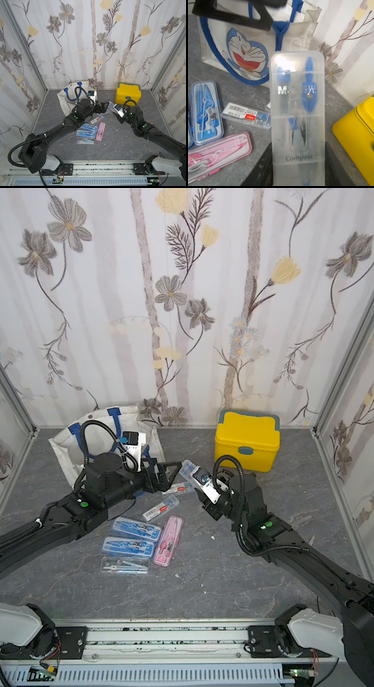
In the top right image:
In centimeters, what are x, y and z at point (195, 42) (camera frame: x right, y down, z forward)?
(-30.3, -17.1, 42.8)

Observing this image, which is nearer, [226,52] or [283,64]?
[283,64]

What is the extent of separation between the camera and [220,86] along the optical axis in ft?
1.148

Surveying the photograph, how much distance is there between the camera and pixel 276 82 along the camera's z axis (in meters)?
0.078

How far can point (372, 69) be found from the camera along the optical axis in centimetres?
35.6

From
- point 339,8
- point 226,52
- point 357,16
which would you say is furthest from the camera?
point 339,8

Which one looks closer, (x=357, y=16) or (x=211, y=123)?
(x=211, y=123)

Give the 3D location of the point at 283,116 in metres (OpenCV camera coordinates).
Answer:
(0.002, 0.016, 0.078)

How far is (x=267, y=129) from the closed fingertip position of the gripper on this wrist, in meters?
0.211

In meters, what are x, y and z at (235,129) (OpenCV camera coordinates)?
(-0.111, 0.086, 0.291)

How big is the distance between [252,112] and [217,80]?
15.6 centimetres

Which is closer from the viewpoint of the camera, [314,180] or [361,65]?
[314,180]

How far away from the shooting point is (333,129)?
33.8cm

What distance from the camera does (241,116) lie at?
0.294 meters

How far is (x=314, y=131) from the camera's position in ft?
0.251

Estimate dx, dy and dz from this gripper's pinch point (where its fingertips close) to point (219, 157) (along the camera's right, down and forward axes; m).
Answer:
(-0.138, 0.075, 0.145)

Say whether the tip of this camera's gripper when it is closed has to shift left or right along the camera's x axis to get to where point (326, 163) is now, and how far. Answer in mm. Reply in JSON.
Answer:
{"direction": "right", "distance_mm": 18}

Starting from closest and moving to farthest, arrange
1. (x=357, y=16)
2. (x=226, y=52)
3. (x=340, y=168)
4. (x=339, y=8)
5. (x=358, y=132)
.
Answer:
(x=340, y=168) → (x=358, y=132) → (x=226, y=52) → (x=357, y=16) → (x=339, y=8)

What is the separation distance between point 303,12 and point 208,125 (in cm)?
37.9

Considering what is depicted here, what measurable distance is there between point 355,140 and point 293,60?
30.1 centimetres

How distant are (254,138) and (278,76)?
0.822 feet

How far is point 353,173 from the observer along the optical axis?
279mm

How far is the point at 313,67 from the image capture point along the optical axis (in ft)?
0.249

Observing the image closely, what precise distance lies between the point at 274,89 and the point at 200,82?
12.77 inches

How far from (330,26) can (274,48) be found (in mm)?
357

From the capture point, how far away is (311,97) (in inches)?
3.02

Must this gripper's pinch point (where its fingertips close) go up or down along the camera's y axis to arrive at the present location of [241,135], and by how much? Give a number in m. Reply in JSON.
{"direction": "down", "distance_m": 0.045}
